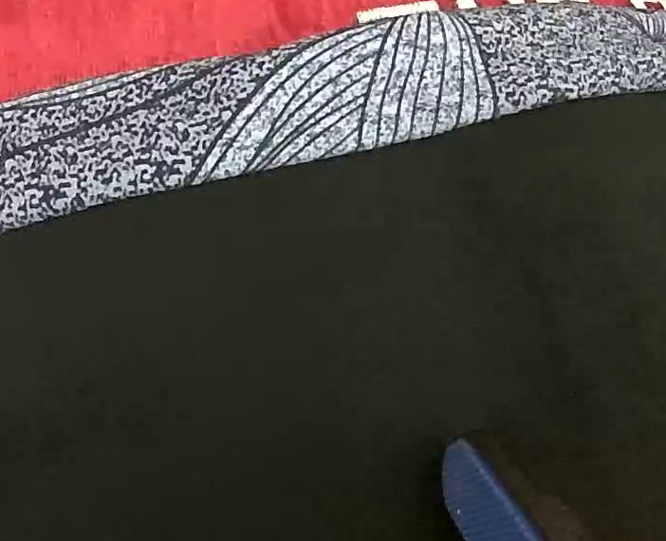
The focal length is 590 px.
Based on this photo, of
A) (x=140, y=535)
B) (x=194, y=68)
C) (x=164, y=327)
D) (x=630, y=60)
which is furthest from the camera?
(x=630, y=60)

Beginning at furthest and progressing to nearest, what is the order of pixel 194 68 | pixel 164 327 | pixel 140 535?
pixel 194 68
pixel 164 327
pixel 140 535

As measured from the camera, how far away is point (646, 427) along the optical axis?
13.0 centimetres

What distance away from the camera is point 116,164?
14.5cm

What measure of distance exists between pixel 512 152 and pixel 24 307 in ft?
0.46

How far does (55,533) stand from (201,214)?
8.5 centimetres

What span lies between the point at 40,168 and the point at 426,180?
0.10 m

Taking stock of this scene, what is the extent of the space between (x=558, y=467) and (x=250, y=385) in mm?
75

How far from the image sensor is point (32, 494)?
110mm

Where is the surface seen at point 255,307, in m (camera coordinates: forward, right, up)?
(0.135, -0.018, -0.009)

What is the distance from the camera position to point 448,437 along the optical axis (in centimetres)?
12.6

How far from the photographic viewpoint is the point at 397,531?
0.12m

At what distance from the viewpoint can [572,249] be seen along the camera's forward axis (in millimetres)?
149

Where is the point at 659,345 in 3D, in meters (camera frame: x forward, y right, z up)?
(0.141, 0.090, -0.020)

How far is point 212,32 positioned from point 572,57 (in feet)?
0.38

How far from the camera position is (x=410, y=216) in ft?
0.49

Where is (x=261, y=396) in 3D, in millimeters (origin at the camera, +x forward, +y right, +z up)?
(126, -15, -28)

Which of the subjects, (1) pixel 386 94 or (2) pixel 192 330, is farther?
(1) pixel 386 94

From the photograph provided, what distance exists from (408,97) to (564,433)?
0.10 metres

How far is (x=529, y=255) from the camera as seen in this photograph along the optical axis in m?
0.15

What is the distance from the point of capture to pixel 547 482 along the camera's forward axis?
0.402 ft
